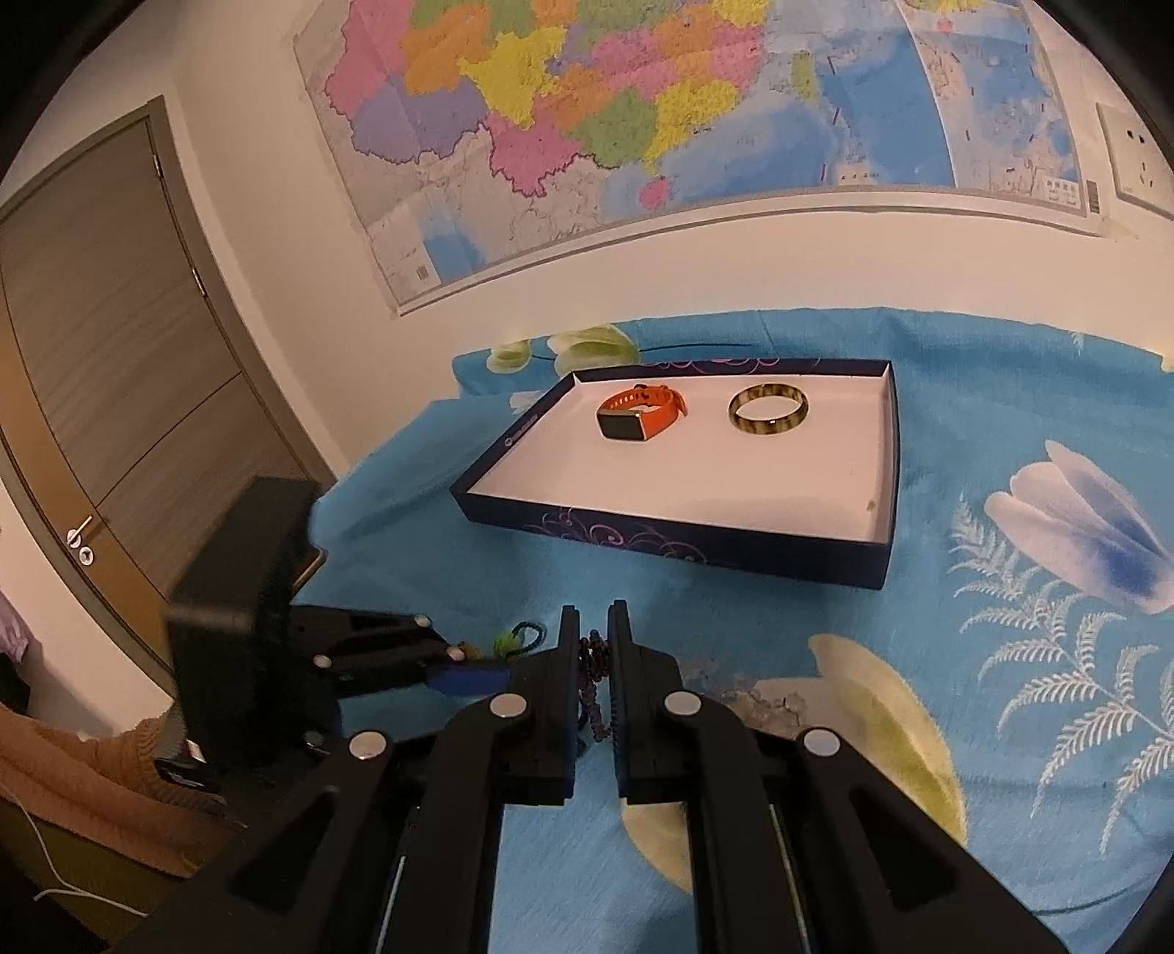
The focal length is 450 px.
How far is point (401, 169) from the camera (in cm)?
44.8
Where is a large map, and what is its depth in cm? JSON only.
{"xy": [486, 130], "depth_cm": 36.3}
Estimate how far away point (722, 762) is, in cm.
6.4
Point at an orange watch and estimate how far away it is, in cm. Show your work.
Position in the image: (637, 412)
Edges: (601, 430), (681, 395)
Apparent size = √((681 - 601)² + (430 - 395)²) = 87 px
Real size ≈ 7.0 cm
Depth = focal length · real size / apparent size = 450 · 7.0 / 87 = 36.2 cm
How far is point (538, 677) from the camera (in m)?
0.089
